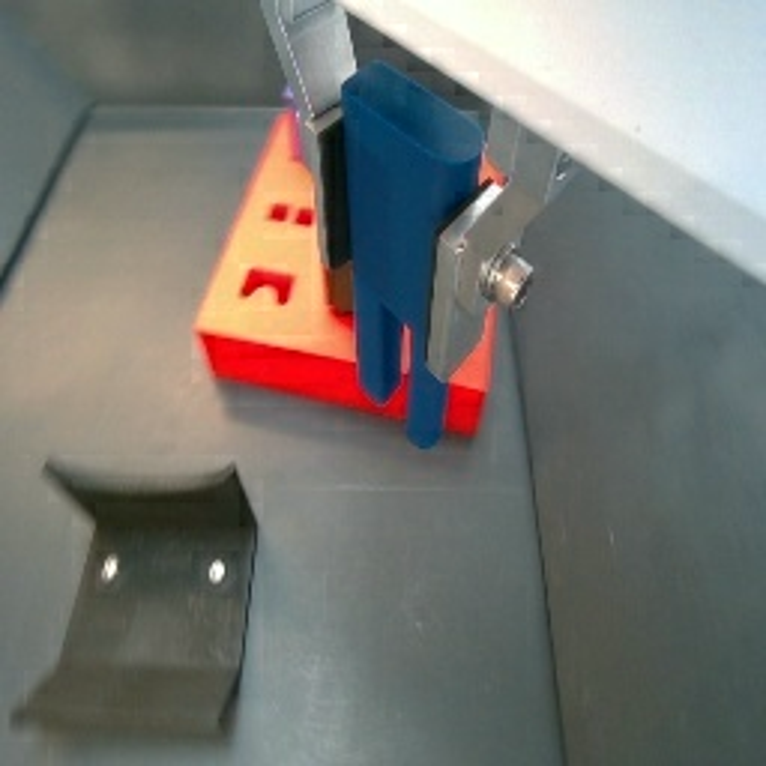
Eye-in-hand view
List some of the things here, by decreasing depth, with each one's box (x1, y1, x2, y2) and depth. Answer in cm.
- red box: [194, 114, 494, 434], 36.9 cm
- black metal bracket: [12, 461, 257, 733], 31.1 cm

